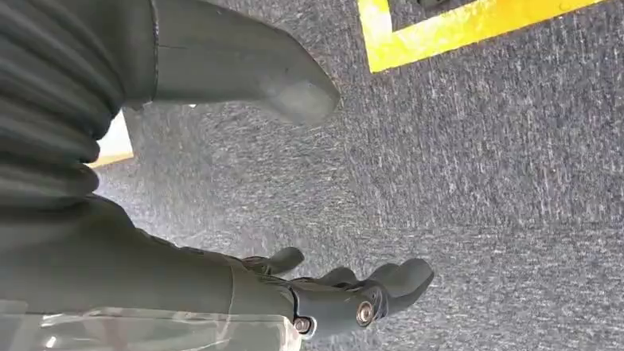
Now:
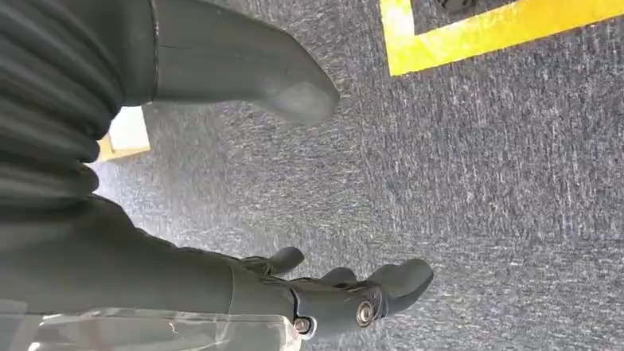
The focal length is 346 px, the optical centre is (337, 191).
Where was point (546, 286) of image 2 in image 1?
[528, 271]
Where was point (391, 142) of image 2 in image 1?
[374, 137]
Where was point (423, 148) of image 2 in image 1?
[405, 142]
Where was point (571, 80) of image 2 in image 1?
[543, 70]
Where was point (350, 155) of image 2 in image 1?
[334, 152]
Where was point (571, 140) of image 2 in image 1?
[546, 128]
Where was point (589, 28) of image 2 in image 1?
[557, 19]
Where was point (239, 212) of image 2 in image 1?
[227, 215]
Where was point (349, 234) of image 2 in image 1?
[337, 231]
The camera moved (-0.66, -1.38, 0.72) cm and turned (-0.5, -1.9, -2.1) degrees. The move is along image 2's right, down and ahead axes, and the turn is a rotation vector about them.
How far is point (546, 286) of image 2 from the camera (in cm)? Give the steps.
In image 1: (528, 271)
Lens distortion: small
Corrected for the turn = (528, 271) rotated by (0.5, 1.9, 2.1) degrees = (540, 277)
Parallax in y = 277 - 286 = -9 px, too small to triangulate
Depth: about 56.7 cm
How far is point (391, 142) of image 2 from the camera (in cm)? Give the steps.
In image 1: (374, 137)
Lens distortion: small
Corrected for the turn = (374, 137) rotated by (0.5, 1.9, 2.1) degrees = (388, 135)
Parallax in y = 135 - 142 = -7 px, too small to triangulate
Depth: about 68.8 cm
